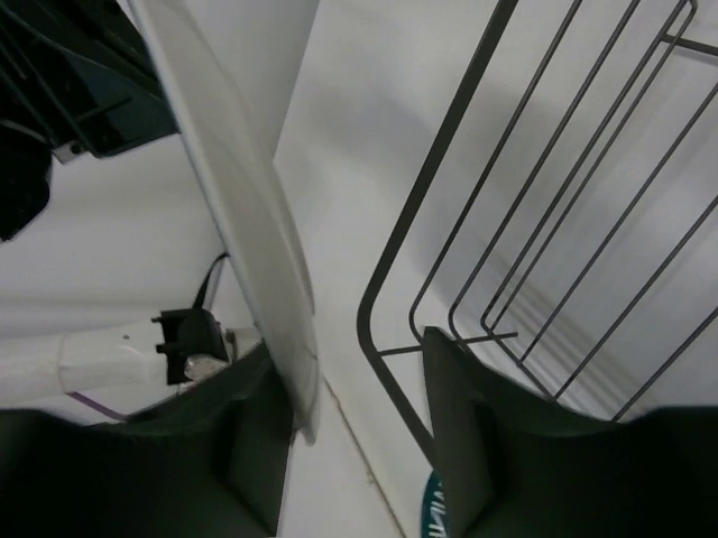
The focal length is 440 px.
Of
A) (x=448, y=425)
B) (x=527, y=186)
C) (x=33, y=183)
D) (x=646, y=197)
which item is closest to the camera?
(x=448, y=425)

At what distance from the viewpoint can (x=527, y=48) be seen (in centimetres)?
30.9

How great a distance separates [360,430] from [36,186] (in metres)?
0.353

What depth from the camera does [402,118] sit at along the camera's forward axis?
425 millimetres

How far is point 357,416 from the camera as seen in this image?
0.463 m

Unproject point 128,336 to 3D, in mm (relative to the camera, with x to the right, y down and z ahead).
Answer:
(-267, 70, 490)

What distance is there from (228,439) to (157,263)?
852mm

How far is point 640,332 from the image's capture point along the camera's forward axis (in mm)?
237

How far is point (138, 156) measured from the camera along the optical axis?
2.342 feet

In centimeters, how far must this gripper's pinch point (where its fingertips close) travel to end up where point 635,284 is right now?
17.7

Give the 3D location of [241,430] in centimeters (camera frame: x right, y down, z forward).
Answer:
(-2.3, 2.8, 7.9)

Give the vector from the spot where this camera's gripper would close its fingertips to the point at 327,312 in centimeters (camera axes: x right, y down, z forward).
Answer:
(-4.5, 2.3, 37.8)

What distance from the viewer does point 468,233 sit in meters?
0.348

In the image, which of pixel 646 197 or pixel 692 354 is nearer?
pixel 692 354

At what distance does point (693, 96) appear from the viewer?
0.224m

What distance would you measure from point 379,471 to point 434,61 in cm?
38.6

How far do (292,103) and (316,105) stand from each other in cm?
8.2

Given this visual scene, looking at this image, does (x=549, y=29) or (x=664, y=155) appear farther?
(x=549, y=29)

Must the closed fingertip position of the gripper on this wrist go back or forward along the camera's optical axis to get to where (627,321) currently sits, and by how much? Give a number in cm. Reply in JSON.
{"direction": "forward", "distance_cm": 9.4}

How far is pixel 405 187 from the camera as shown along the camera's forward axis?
417 mm

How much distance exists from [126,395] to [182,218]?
358 millimetres

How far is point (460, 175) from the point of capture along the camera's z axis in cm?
35.8

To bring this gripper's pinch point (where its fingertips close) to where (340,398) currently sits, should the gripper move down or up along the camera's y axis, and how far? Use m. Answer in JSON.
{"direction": "down", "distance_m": 0.117}

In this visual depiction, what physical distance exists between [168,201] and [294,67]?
31.8 cm

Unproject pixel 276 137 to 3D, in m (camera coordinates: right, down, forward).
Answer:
(-0.161, -0.243, 0.781)

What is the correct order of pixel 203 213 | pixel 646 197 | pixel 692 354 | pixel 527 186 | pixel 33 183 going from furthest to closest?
pixel 203 213
pixel 33 183
pixel 527 186
pixel 646 197
pixel 692 354

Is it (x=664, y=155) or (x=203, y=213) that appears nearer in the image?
(x=664, y=155)
